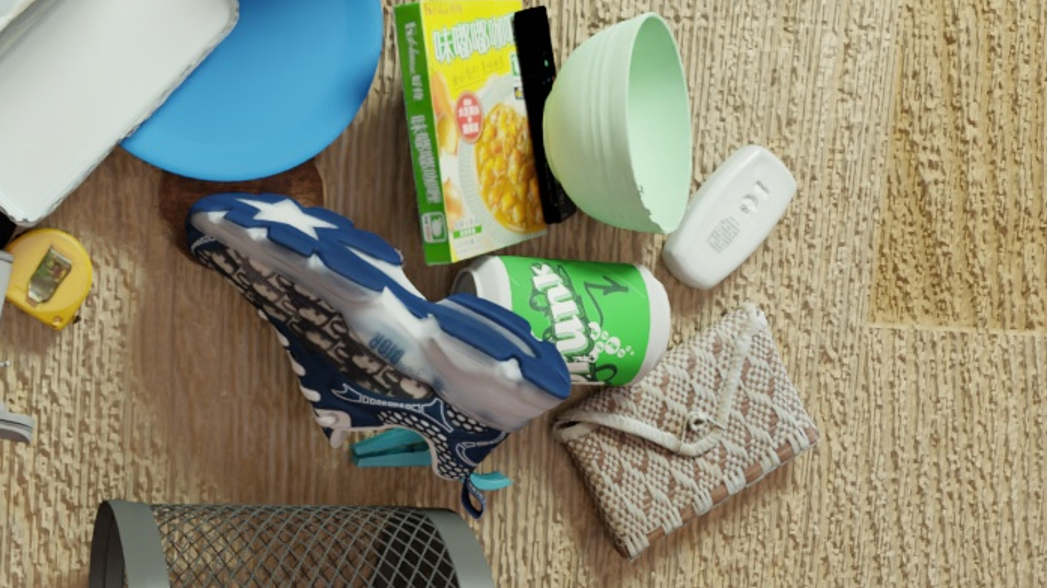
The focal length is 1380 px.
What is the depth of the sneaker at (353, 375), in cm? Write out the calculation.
Edge pixels: (188, 210), (547, 412)
Real span parallel to the image plane ≈ 26.8 cm
Span in the image = √((547 − 188)² + (412 − 210)²) = 412 px
Distance from the camera = focal length × real span ÷ span in the image = 1380 × 26.8 ÷ 412 = 89.8 cm
